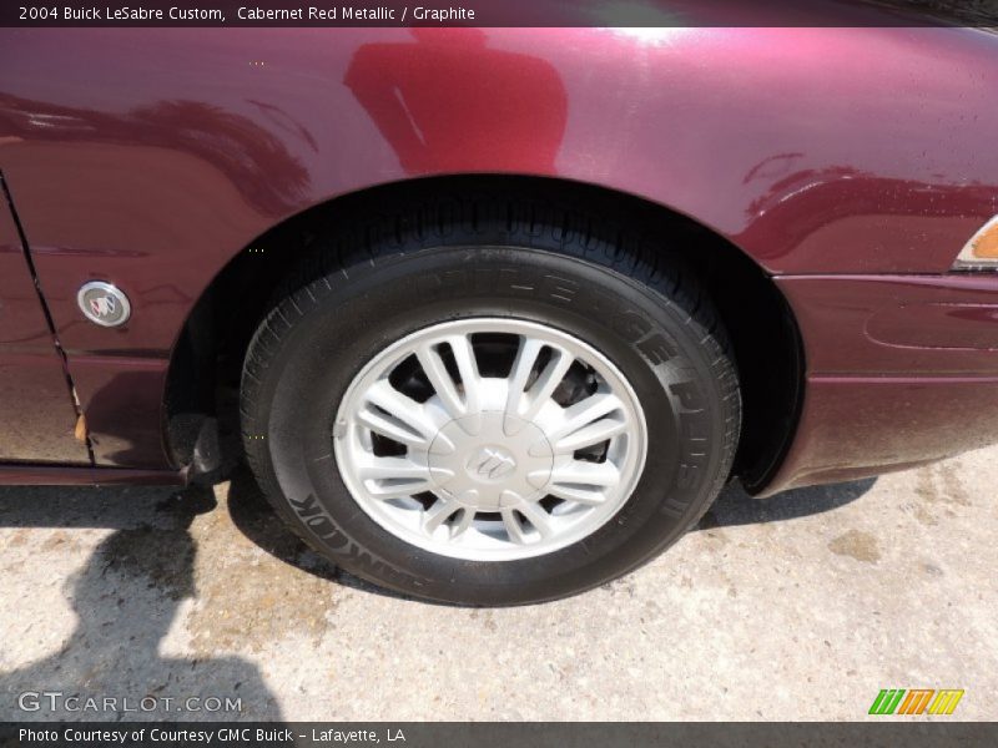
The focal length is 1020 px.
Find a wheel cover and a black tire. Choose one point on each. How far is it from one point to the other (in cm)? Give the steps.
Wheel cover: pixel (490, 440), depth ≈ 142.9 cm
Black tire: pixel (492, 282), depth ≈ 129.3 cm
Gap in the image plane ≈ 20.9 cm
Depth gap = 142.9 - 129.3 = 13.6 cm
Distance = √(gap in the image plane² + depth gap²) = √(20.9² + 13.6²) = 24.9 cm
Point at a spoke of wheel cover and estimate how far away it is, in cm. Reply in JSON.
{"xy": [467, 377], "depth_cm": 137.6}
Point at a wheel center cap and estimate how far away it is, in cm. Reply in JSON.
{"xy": [490, 460], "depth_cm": 144.5}
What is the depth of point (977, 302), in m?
1.301
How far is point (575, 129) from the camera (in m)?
1.179
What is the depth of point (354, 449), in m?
1.450
